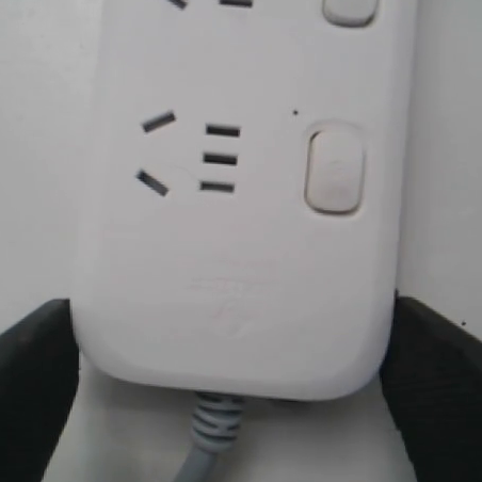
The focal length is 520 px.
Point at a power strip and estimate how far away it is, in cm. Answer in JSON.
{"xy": [241, 252], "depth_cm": 11.0}
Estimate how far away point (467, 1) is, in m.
0.15
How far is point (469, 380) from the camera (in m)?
0.09
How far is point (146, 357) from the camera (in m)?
0.11
